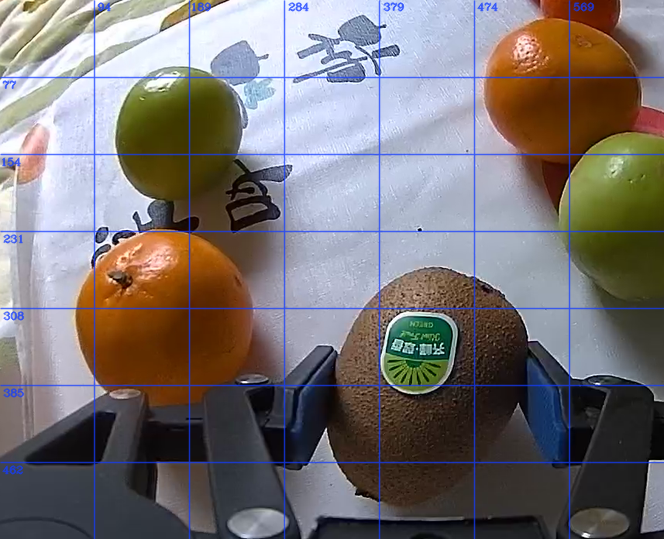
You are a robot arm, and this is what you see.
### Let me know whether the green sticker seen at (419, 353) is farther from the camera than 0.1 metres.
Yes.

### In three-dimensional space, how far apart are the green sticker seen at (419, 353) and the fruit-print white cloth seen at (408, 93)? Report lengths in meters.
0.151 metres.

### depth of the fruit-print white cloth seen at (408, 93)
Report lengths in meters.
0.244 metres.

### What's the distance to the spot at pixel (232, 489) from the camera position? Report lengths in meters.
0.075 metres.

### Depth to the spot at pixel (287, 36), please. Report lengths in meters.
0.289 metres.

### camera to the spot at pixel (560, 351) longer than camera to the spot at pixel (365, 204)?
No.

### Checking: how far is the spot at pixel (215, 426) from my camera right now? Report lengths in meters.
0.094 metres.

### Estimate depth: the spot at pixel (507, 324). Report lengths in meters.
0.134 metres.

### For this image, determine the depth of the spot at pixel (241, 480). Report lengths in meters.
0.077 metres.

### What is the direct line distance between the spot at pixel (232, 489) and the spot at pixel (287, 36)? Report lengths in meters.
0.263 metres.

